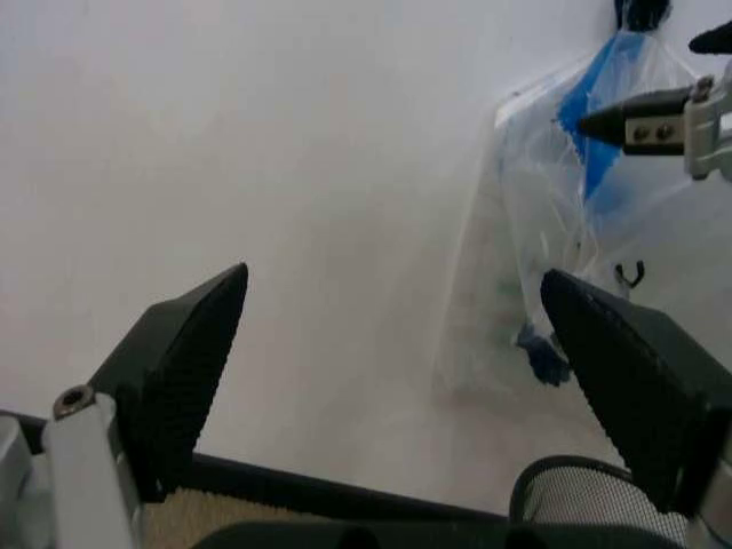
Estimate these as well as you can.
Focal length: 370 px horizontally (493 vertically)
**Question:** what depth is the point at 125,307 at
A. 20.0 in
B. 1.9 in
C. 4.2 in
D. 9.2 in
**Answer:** A. 20.0 in

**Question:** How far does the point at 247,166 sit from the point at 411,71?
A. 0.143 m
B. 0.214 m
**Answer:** B. 0.214 m

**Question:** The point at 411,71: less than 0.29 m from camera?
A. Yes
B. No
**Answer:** B. No

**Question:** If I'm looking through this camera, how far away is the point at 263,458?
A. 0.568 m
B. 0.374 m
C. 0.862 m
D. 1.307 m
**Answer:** A. 0.568 m

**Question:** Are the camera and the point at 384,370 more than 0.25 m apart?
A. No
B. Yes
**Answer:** B. Yes

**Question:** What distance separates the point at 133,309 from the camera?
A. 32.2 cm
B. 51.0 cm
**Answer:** B. 51.0 cm

